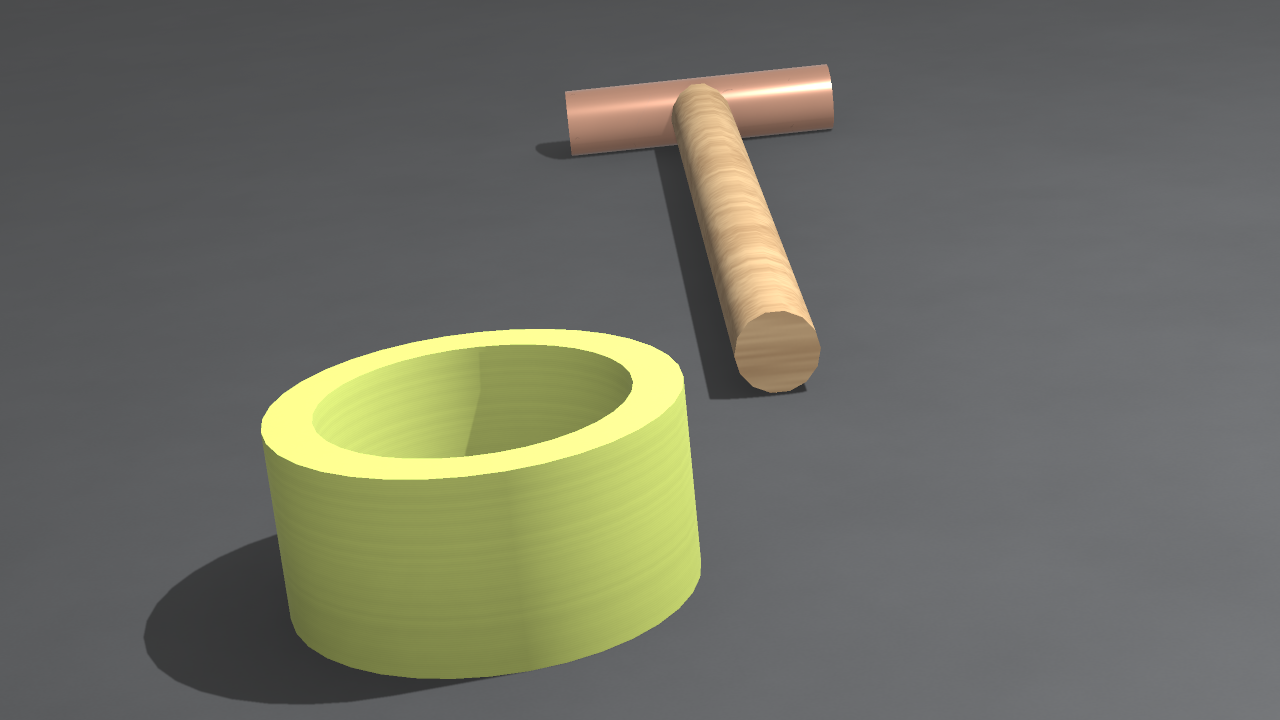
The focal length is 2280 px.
Query: Who's closer to the camera, the hammer at x=726, y=193 or the spot at pixel x=809, y=95? Use a full sentence.
Result: Comparing the hammer at x=726, y=193 with the spot at pixel x=809, y=95, the nearer to the camera is the hammer at x=726, y=193.
Query: How far is the spot at pixel x=88, y=118 from where the picture was taken? Use a full sentence.
Result: The spot at pixel x=88, y=118 appears at a camera distance of 44.3 inches.
Query: the depth at the spot at pixel x=375, y=417? Use a full sentence.
Result: Relative to the camera, the spot at pixel x=375, y=417 sits at a depth of 22.3 inches.
